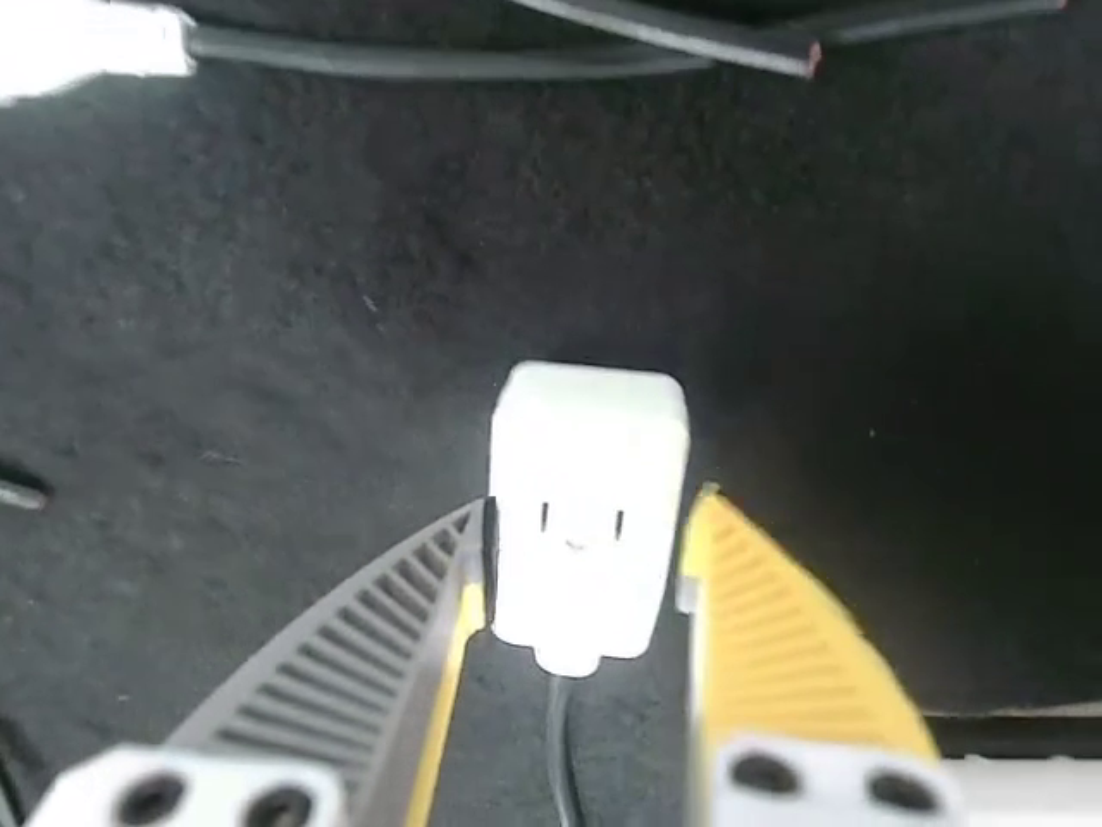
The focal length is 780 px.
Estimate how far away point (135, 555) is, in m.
0.169
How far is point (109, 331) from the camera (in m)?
0.156
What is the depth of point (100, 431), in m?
0.162
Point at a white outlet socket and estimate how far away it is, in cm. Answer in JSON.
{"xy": [586, 500], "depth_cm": 11.9}
